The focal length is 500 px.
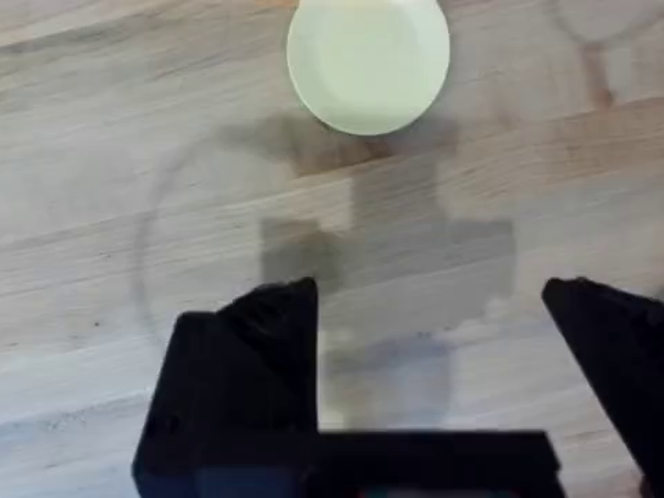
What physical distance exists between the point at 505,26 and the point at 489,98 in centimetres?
5.1

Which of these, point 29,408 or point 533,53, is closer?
point 533,53

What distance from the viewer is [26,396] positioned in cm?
39.1

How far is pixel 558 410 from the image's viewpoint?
0.405 meters

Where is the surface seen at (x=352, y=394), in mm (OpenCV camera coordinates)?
(16, 116, 399)

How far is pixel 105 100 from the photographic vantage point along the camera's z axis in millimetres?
364

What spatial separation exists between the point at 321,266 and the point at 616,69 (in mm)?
257

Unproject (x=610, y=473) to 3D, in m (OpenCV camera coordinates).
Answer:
(0.226, 0.183, 0.414)

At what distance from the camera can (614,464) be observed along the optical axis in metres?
0.413

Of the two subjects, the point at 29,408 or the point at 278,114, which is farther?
the point at 29,408

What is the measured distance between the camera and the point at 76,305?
0.383 metres

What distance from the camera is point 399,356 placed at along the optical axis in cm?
39.5

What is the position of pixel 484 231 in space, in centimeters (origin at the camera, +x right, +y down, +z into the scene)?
(11.5, -1.3, 38.4)

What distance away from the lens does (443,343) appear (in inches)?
15.56

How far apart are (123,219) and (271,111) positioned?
137mm

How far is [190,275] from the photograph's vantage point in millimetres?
382

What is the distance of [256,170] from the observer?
1.225 ft

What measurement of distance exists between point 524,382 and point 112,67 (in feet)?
1.288

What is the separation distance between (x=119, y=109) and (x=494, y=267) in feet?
0.994

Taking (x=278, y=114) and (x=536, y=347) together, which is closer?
(x=278, y=114)

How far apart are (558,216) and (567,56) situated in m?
0.115
